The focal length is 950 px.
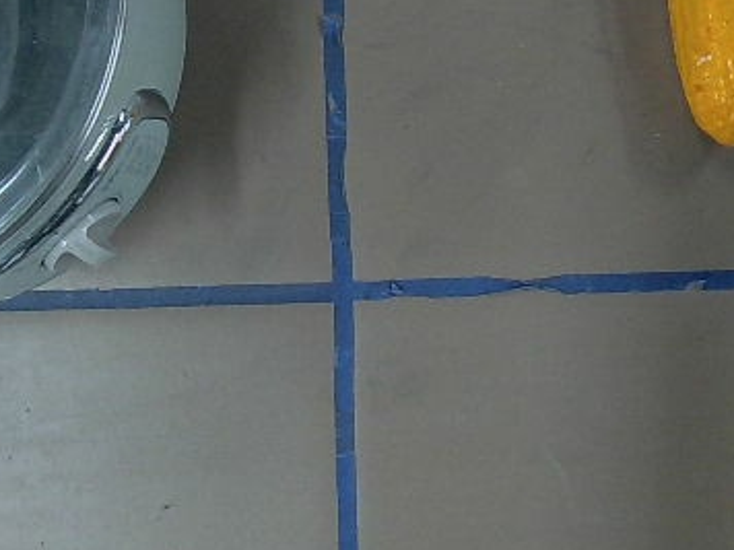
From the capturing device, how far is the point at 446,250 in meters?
0.48

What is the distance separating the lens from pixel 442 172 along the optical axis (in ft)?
1.55

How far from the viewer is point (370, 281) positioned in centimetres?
47.8

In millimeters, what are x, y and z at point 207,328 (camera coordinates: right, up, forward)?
(-80, -27, 477)

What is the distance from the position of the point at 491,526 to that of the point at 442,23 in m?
0.26

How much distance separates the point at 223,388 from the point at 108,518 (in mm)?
91

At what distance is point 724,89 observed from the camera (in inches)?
17.36

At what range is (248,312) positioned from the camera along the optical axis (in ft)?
1.56

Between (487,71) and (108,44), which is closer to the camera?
(108,44)

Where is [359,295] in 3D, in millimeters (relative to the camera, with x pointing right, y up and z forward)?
(-4, -10, 478)

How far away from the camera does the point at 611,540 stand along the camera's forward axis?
1.628ft

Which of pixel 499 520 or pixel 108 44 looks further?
pixel 499 520

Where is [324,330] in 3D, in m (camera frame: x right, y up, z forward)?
(-0.021, -0.028, 0.479)

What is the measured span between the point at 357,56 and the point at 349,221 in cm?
8.0

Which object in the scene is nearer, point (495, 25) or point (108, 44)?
point (108, 44)

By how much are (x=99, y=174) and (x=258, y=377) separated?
166 millimetres

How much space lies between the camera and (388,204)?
474mm

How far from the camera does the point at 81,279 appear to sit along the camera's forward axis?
0.47 meters

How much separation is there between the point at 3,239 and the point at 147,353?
0.499 ft

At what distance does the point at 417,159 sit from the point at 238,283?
0.11 m

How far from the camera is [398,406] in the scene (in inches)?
19.09
